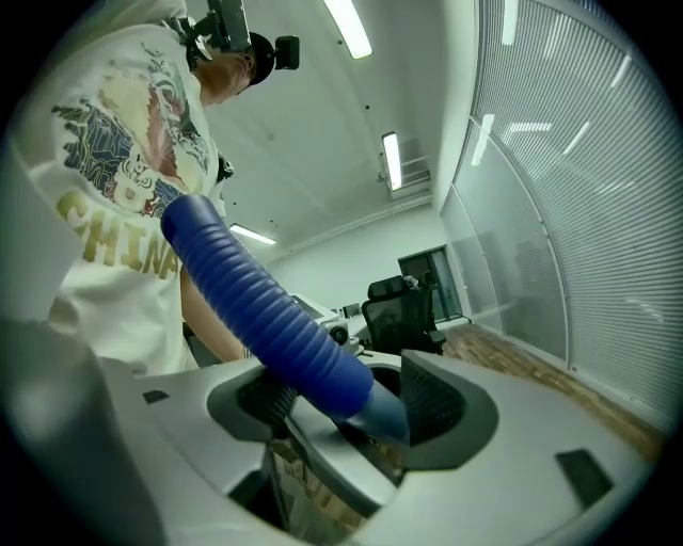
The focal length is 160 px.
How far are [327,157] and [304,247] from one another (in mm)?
2674

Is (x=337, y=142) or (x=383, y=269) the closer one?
(x=337, y=142)

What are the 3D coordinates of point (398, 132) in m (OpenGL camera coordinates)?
(1.017, 2.660, -2.368)

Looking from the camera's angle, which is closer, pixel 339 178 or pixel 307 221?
pixel 339 178

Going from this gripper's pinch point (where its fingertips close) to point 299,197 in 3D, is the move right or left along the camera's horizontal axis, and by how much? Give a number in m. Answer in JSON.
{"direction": "left", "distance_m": 1.030}

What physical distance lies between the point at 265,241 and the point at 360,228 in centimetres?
244.5

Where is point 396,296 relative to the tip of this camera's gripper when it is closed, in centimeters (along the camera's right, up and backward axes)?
(47.5, -15.8, -129.6)

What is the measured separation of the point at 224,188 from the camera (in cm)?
248.5

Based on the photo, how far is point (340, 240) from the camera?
14.286 ft

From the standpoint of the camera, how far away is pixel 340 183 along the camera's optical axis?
3.36 meters

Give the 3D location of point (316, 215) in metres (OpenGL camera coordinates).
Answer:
(-0.768, 1.577, -4.203)

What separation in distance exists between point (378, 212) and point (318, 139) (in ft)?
7.16

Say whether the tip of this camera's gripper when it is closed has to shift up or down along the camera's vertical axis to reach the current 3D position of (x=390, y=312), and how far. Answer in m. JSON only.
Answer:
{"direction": "down", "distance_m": 0.301}

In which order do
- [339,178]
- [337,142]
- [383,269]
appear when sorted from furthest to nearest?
[383,269] > [339,178] > [337,142]

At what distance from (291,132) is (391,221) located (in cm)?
293.3

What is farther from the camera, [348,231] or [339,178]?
[348,231]

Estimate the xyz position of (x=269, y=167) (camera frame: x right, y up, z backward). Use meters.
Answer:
(-1.368, 1.930, -2.464)

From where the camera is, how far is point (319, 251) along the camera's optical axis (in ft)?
14.94

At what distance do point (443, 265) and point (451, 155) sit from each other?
2.59m

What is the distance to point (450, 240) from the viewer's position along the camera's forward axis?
10.307ft

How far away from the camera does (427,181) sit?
10.227ft

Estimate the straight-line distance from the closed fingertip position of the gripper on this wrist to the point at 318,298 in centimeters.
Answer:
447.5

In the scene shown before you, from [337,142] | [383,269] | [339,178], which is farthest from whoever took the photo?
[383,269]

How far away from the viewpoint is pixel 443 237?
3.47m

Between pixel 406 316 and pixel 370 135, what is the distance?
3.04 metres

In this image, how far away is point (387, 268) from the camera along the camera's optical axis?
3916 millimetres

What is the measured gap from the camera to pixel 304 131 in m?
2.04
